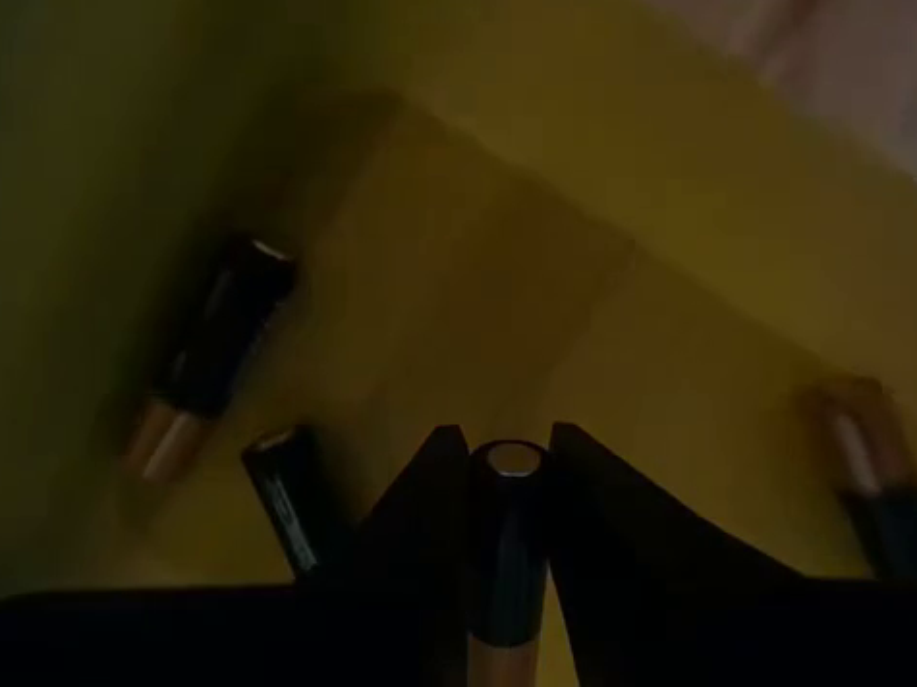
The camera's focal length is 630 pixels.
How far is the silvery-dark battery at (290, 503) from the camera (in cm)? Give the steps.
Real span ≈ 1.3 cm
Edges: (269, 514), (330, 486)
Apparent span = √((330 - 269)² + (514 - 486)²) = 67 px
Distance from the camera = focal length · real span / apparent span = 630 · 1.3 / 67 = 12.2 cm
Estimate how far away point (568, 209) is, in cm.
11.6
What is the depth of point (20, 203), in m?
0.07
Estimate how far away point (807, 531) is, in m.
0.12
